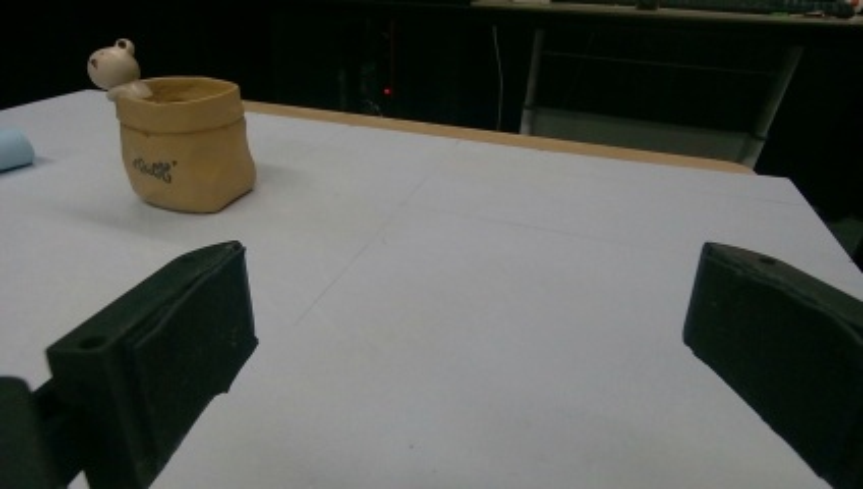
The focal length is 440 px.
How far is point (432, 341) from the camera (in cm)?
20.2
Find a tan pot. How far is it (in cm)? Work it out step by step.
Location: (186, 143)
Edge pixels: (123, 156), (246, 134)
Span in the image = √((246 − 123)² + (156 − 134)²) = 125 px
Real span ≈ 7.9 cm
Depth = focal length × real span / span in the image = 440 × 7.9 / 125 = 27.8 cm
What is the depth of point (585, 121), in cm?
159.0
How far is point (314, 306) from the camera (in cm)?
22.1
